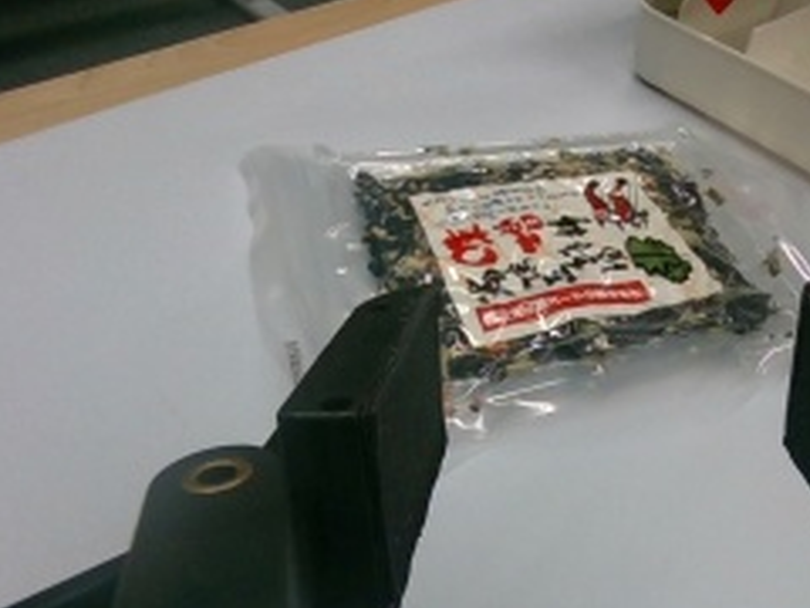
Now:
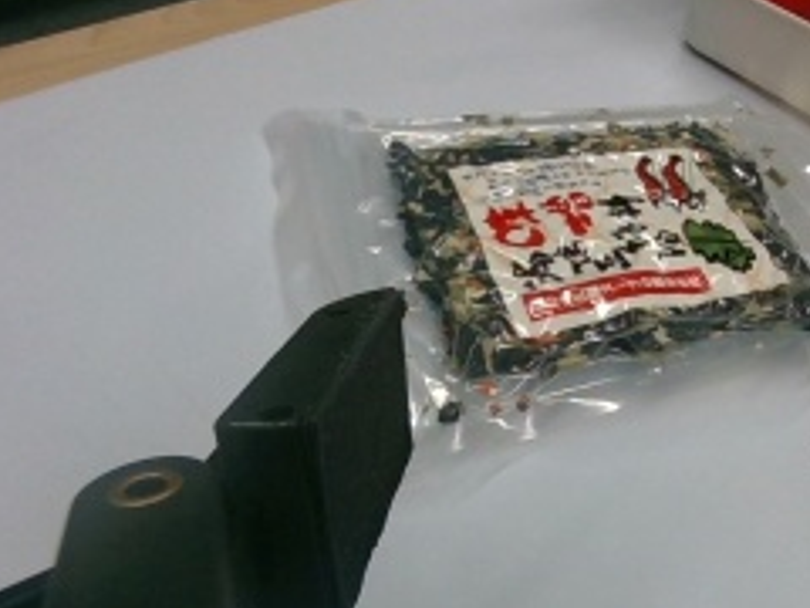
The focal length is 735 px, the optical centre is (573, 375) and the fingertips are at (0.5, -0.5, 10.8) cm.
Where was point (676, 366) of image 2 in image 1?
[617, 369]
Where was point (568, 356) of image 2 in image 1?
[516, 362]
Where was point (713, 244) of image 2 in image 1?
[653, 259]
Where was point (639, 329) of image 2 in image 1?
[582, 336]
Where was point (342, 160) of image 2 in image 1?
[312, 191]
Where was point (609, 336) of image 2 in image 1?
[554, 343]
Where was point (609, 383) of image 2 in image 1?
[553, 386]
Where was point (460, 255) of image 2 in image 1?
[419, 273]
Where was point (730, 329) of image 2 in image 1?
[667, 334]
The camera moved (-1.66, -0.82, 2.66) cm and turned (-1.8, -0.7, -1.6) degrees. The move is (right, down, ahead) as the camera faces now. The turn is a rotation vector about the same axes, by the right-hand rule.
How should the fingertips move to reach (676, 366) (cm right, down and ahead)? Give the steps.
Match in image 1: (617, 369)
Lens distortion: small
Corrected for the turn = (617, 369) rotated by (1.8, 0.7, 1.6) degrees = (627, 347)
Shift in x = 627 - 676 = -49 px
Pixels from centre = 627 - 573 = 54 px
Depth = (focal length * move right - pixels from centre * move ahead) / shift = (735 * (-1.66) - 54 * 2.66) / (-49) = (-1220.1 - 143.64) / (-49) = -1363.74 / (-49) = 27.8 cm
Right of the camera = (x - centre x) * depth / focal length = (676 - 573) * 27.8 / 735 = 3.9 cm
Down from the camera = (y - centre y) * depth / focal length = (366 - 375) * 27.8 / 735 = -0.3 cm
Offset = (right, down, depth) - fingertips = (3.9, -0.3, 27.8) - (0.5, -0.5, 10.8) = (3.4, 0.2, 17.0) cm
Is that point where the fingertips would close? no
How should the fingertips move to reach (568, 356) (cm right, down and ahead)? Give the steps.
Match in image 1: (516, 362)
Lens distortion: small
Corrected for the turn = (516, 362) rotated by (1.8, 0.7, 1.6) degrees = (526, 337)
Shift in x = 526 - 568 = -42 px
Pixels from centre = 526 - 573 = -47 px
Depth = (focal length * move right - pixels from centre * move ahead) / shift = (735 * (-1.66) - (-47) * 2.66) / (-42) = (-1220.1 - (-125.02)) / (-42) = -1095.08 / (-42) = 26.1 cm
Right of the camera = (x - centre x) * depth / focal length = (568 - 573) * 26.1 / 735 = -0.2 cm
Down from the camera = (y - centre y) * depth / focal length = (356 - 375) * 26.1 / 735 = -0.7 cm
Offset = (right, down, depth) - fingertips = (-0.2, -0.7, 26.1) - (0.5, -0.5, 10.8) = (-0.7, -0.2, 15.3) cm
Is that point where the fingertips would close? no
